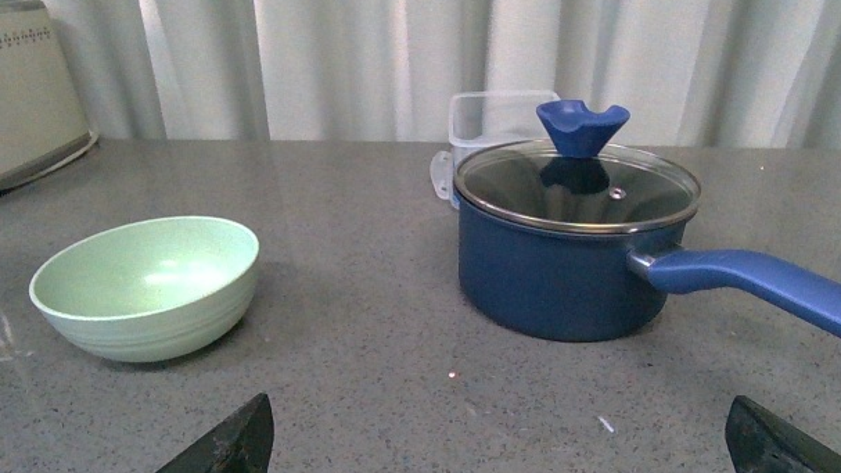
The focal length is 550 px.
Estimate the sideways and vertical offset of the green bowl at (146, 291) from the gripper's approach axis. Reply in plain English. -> In the end effector's frame, pointing the fingers straight at the green bowl at (146, 291) calls for a shift of 22.9 centimetres to the left and 13.7 centimetres down.
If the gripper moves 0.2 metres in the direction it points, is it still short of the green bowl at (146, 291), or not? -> Yes
